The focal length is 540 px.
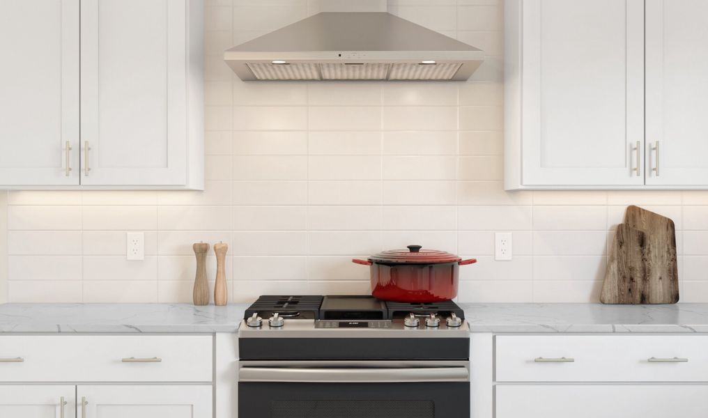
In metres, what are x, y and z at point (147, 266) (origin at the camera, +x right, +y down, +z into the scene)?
(-0.93, 0.26, 2.44)

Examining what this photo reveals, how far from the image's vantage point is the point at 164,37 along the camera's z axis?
7.00ft

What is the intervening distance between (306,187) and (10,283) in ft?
4.55

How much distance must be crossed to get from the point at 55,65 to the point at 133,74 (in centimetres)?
30

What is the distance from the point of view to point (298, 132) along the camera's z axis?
2436 mm

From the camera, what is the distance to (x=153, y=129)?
2.14 metres

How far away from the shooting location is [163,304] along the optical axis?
2383mm

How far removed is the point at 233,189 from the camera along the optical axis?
244cm

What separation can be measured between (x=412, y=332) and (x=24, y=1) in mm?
1945

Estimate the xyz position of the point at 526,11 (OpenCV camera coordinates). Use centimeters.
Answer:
(68, -78, 214)

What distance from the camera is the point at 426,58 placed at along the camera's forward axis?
77.8 inches

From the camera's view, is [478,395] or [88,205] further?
[88,205]

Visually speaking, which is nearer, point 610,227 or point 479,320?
point 479,320

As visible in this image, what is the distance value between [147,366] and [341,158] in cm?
115

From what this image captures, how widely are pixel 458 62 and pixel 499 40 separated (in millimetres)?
528

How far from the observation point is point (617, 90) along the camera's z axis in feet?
6.98

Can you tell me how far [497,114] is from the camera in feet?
7.99

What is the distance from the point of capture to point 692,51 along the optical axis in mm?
2127

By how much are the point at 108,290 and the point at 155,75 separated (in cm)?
99

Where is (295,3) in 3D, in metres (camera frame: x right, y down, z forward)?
(-0.26, -0.92, 2.44)

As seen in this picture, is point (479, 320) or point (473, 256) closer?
point (479, 320)
